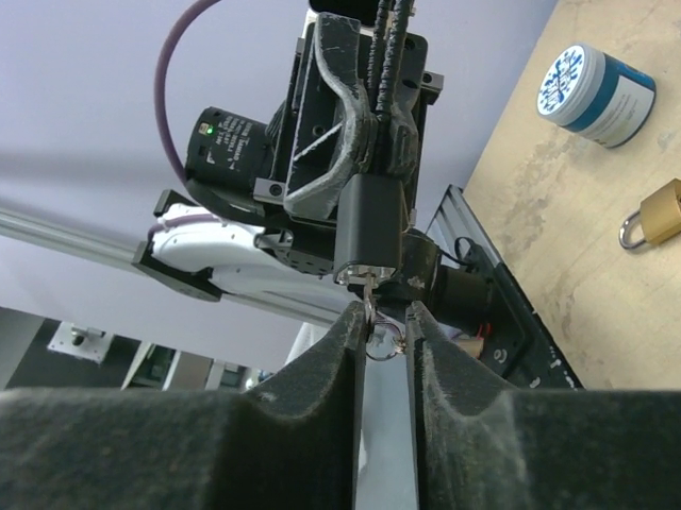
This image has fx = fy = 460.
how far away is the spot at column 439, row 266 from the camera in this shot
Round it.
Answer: 48 centimetres.
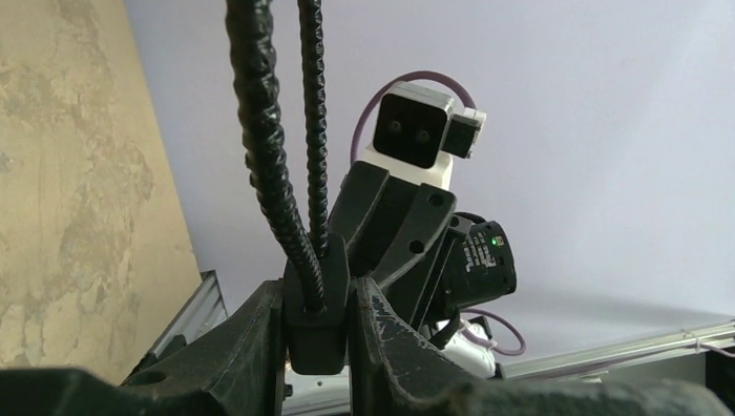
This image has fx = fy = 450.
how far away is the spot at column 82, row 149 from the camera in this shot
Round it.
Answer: 46 centimetres.
